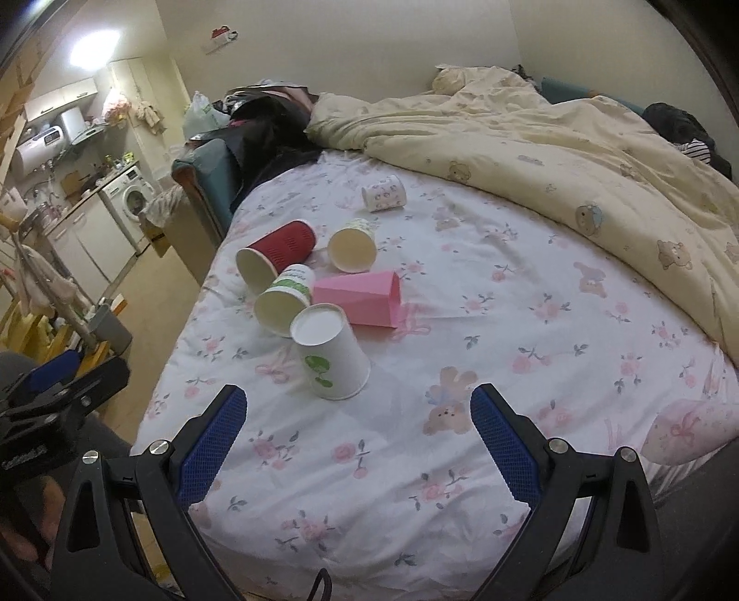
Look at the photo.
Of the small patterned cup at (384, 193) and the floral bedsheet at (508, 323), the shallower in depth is the floral bedsheet.
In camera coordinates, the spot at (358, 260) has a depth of 408 millimeters.
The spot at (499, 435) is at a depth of 84 millimeters.
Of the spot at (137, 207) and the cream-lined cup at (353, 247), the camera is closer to the cream-lined cup at (353, 247).
